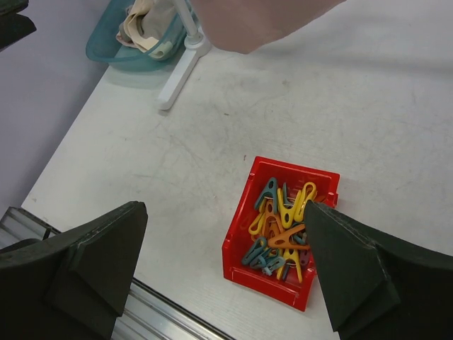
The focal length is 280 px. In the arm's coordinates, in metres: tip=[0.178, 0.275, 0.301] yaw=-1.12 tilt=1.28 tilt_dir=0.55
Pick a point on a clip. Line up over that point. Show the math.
Clip: pixel (260, 244)
Going straight down, the gripper lands at: (284, 255)
Offset right in the image ≈ -0.035 m
Offset up in the image ≈ 0.017 m
Image right, in the arm's axes = (cos(yaw), sin(yaw)) = (cos(-1.12), sin(-1.12)) = (0.436, -0.900)
Image up, in the arm's axes = (-sin(yaw), cos(yaw)) = (0.900, 0.436)
Move = offset right × image right + offset up × image up = -0.035 × (0.436, -0.900) + 0.017 × (0.900, 0.436) = (0.000, 0.039) m
Goal = tip + move = (0.178, 0.275) + (0.000, 0.039) = (0.178, 0.314) m
Length of the move = √(0.000² + 0.039²) = 0.039 m
Lined up before moving (within 0.02 m)? 0.039 ≥ 0.02, so no
